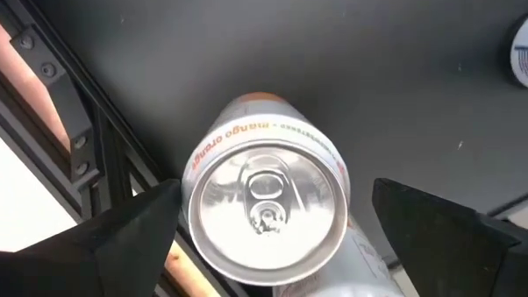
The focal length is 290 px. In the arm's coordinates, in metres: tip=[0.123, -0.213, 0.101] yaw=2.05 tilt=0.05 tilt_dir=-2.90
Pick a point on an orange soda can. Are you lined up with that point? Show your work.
Orange soda can: at (266, 211)
Spot straight below the gripper: (276, 191)
Offset right in the image: about -0.005 m
Offset up in the image: about -0.001 m
Image right, in the arm's axes = (cos(yaw), sin(yaw)) = (cos(2.05), sin(2.05)) = (-0.461, 0.887)
Image up, in the arm's axes = (-sin(yaw), cos(yaw)) = (-0.887, -0.461)
Move = offset right * image right + offset up * image up = -0.005 * (-0.461, 0.887) + (-0.001) * (-0.887, -0.461) = (0.003, -0.004) m
New position = tip + move = (0.123, -0.213) + (0.003, -0.004) = (0.126, -0.217) m
Distance to move = sqrt(0.003^2 + (-0.004)^2) = 0.005 m
Lined up (within 0.02 m)? 0.005 < 0.02, so yes
